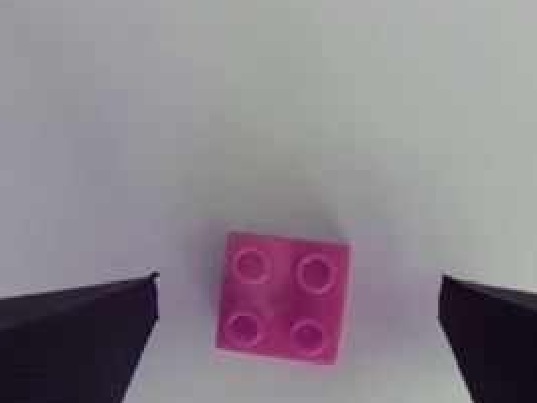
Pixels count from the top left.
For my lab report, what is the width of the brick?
About 32 millimetres across.
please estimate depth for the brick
Around 113 millimetres.
